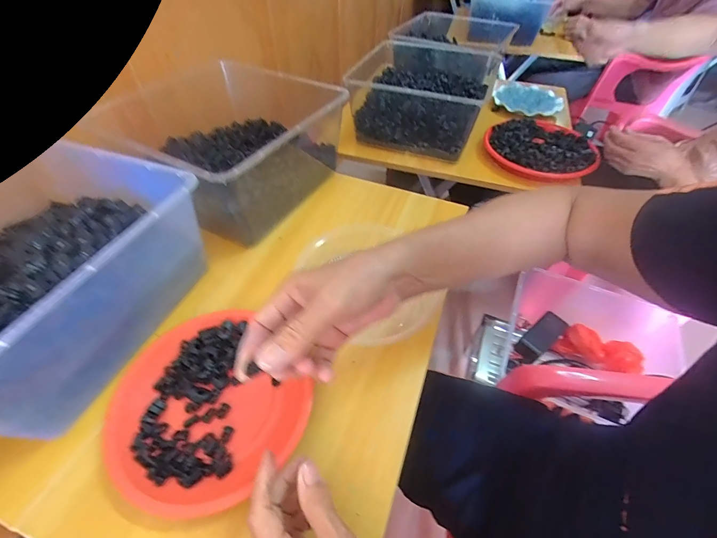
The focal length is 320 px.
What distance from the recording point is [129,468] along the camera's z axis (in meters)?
0.289

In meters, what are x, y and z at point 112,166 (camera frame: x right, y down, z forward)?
(-0.308, -0.128, 0.402)

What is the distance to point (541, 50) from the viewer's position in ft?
4.155

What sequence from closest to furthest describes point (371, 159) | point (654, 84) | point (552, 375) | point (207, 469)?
point (207, 469) < point (552, 375) < point (371, 159) < point (654, 84)

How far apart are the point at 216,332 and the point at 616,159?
770mm

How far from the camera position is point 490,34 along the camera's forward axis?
3.718 ft

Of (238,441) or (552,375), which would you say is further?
(552,375)

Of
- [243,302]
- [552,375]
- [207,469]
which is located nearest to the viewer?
[207,469]

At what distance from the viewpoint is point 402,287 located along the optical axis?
26.7 cm

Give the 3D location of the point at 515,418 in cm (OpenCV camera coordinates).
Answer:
(20.0, 19.0, 40.8)

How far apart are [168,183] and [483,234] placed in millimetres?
363

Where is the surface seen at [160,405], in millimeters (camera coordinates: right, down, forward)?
(-208, 144, 338)

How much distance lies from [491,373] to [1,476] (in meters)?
0.748

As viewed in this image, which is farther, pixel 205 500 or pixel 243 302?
pixel 243 302

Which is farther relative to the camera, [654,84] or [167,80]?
[654,84]

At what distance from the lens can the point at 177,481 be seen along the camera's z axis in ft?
0.956

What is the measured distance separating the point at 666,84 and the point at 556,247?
1.475 m

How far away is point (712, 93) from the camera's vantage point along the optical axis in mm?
1869

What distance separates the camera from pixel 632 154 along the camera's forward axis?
60.8 centimetres

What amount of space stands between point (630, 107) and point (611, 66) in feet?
0.806

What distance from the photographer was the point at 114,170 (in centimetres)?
40.6

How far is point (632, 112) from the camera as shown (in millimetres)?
1315

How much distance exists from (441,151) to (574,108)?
1052mm
